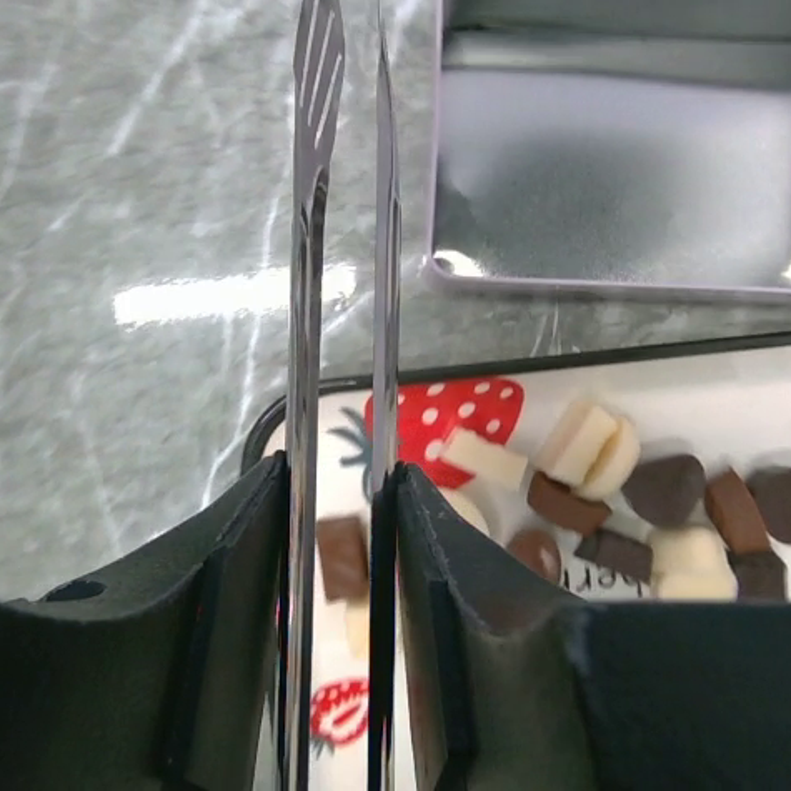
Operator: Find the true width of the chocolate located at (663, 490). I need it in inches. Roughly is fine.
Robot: 1 in
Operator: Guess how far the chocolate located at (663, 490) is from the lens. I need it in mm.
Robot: 277 mm
